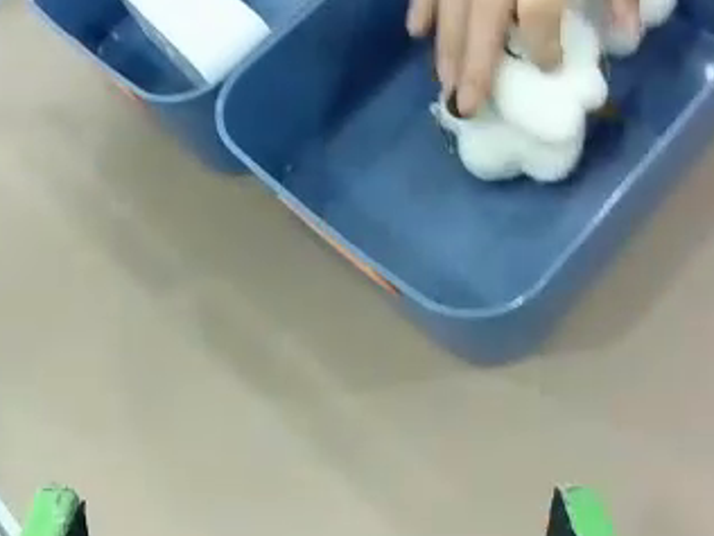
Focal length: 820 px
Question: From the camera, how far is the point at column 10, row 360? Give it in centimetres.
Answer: 48.8 cm.

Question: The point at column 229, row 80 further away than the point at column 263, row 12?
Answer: No.

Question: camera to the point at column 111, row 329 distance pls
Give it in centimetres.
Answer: 48.1 cm.

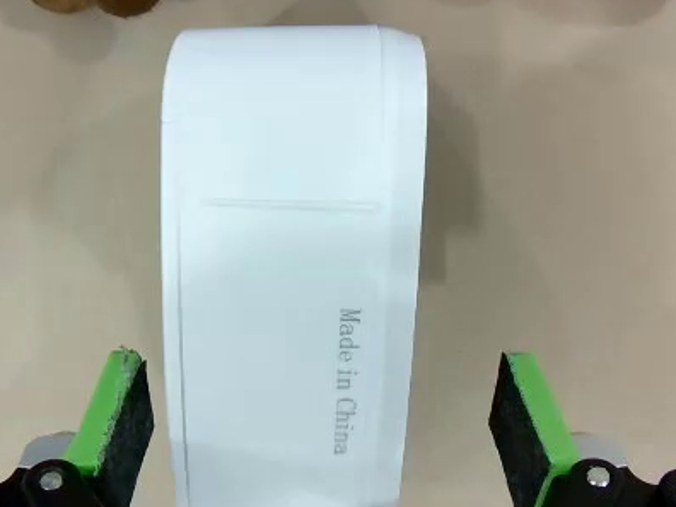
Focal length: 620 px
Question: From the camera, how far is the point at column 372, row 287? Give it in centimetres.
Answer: 11.0 cm.

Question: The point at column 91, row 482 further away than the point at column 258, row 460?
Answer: No.

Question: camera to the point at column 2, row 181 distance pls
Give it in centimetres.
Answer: 17.2 cm.

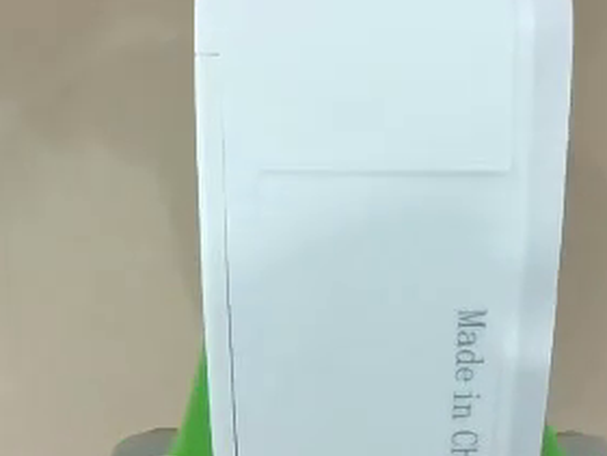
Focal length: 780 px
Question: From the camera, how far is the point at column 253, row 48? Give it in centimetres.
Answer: 8.6 cm.

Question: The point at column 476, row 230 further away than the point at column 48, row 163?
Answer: No.

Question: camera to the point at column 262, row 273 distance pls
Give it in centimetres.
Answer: 9.2 cm.

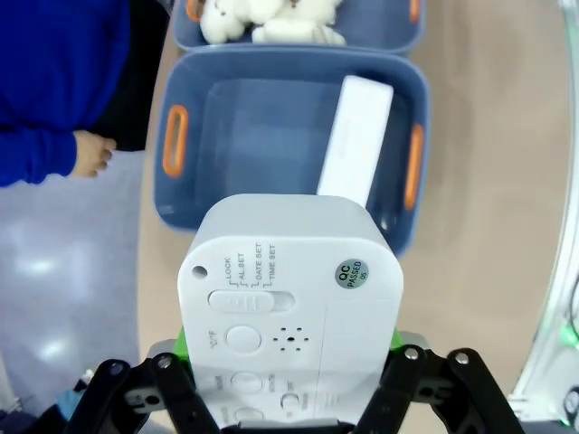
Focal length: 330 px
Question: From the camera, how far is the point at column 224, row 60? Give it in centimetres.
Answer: 33.7 cm.

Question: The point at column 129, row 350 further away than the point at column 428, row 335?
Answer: Yes.

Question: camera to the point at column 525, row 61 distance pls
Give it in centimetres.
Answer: 31.6 cm.

